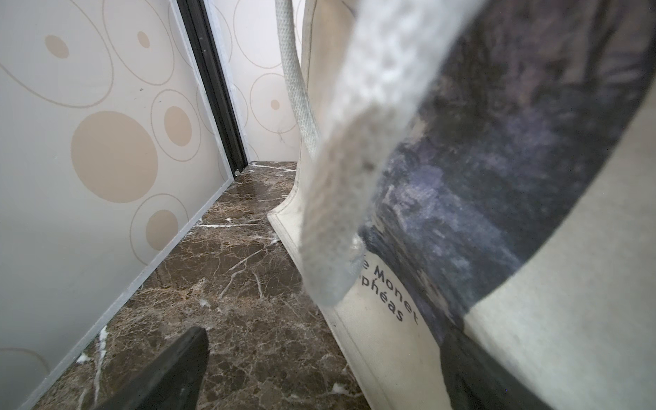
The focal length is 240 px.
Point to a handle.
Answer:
(340, 200)

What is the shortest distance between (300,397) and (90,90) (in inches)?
14.26

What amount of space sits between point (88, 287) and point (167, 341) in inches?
5.66

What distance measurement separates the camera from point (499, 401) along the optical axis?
65 mm

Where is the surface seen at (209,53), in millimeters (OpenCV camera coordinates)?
(-205, -243, 403)

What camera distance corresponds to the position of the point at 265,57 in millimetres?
423

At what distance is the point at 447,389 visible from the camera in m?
0.09

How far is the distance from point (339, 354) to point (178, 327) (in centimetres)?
15.1

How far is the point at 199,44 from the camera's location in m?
0.40

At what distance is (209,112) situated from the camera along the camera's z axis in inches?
17.83

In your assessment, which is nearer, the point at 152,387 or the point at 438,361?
the point at 152,387

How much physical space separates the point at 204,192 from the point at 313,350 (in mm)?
368

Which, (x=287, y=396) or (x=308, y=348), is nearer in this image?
(x=287, y=396)

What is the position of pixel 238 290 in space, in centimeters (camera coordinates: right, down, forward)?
(-9.4, 8.4, 24.3)

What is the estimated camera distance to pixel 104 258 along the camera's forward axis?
0.28m

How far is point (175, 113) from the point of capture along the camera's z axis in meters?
0.38

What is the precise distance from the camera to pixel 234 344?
0.20m

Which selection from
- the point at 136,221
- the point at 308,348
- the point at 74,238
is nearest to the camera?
the point at 308,348
